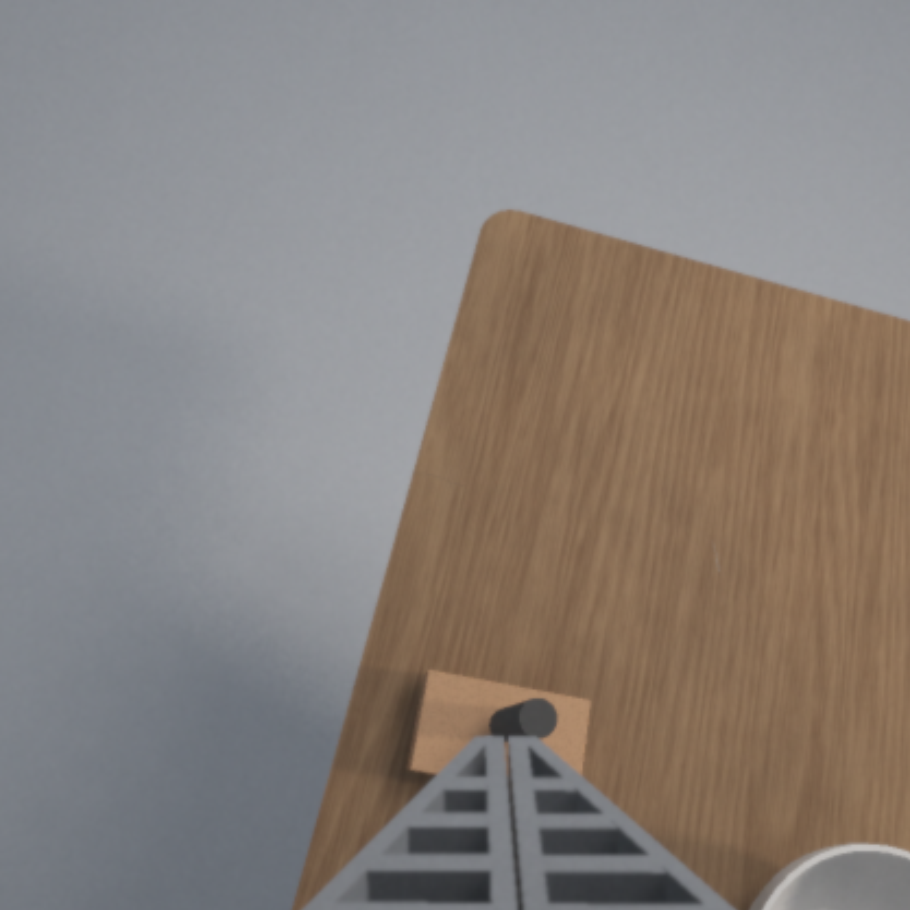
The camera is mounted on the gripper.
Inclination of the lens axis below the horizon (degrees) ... 72
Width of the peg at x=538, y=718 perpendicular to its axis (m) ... 0.012
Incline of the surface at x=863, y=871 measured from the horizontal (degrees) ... 55
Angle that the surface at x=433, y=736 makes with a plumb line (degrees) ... 90
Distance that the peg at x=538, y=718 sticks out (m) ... 0.067
